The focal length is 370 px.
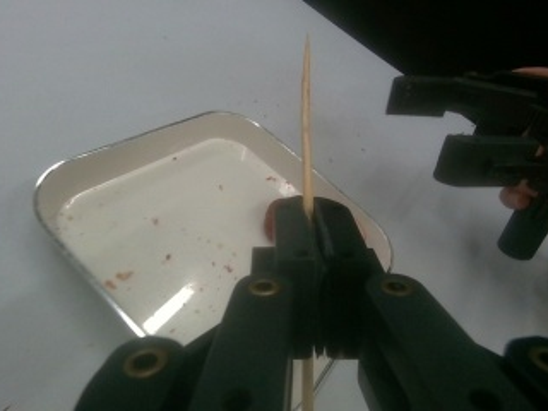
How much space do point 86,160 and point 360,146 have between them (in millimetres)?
225

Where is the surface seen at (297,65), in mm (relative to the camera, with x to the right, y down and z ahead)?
(24, -145, 386)

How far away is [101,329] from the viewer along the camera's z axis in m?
0.149

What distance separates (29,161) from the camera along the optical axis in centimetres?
18.7

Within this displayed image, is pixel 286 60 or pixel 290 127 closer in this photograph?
pixel 290 127

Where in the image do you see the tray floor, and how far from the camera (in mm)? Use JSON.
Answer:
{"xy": [166, 213], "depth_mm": 195}

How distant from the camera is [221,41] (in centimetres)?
35.6

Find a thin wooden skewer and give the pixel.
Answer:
[305,129]

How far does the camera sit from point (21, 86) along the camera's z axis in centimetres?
21.9

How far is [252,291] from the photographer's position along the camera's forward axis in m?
0.068

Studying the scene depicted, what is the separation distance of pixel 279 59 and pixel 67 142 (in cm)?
24.2

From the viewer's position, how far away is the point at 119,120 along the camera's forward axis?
0.232 metres

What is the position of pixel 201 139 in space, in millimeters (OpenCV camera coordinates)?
(-47, -43, 242)

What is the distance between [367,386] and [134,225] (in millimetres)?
143

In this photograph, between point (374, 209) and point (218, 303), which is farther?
point (374, 209)

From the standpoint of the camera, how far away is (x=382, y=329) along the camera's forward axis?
2.47 inches

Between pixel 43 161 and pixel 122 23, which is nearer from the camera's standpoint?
pixel 43 161

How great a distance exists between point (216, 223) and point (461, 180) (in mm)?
123

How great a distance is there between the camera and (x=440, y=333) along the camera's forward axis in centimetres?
5.8
